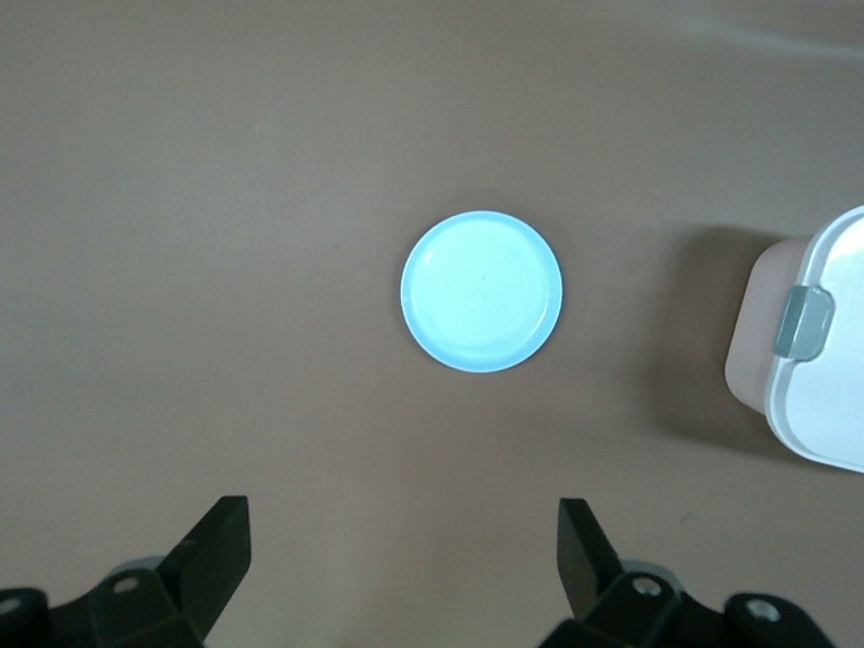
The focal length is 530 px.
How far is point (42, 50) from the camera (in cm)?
61.9
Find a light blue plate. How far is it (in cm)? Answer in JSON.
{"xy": [481, 277], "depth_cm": 61.6}
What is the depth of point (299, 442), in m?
0.65
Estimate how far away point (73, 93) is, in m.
0.62
